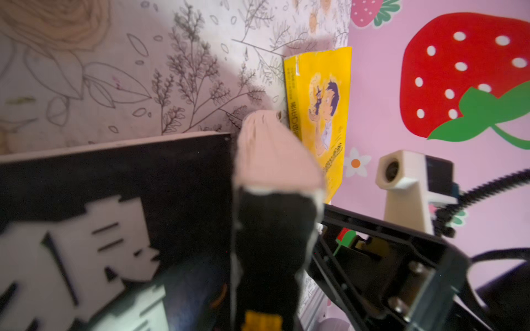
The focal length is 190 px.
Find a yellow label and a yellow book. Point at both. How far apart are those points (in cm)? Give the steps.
Yellow label: at (256, 317), depth ≈ 6.4 cm
Yellow book: at (317, 71), depth ≈ 19.6 cm
Difference in the image plane ≈ 15.9 cm
Depth difference = 19.6 - 6.4 = 13.2 cm
Straight-line distance = √(difference in the image plane² + depth difference²) = √(15.9² + 13.2²) = 20.7 cm
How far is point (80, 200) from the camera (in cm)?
6.5
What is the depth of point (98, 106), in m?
0.08
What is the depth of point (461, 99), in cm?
28.2
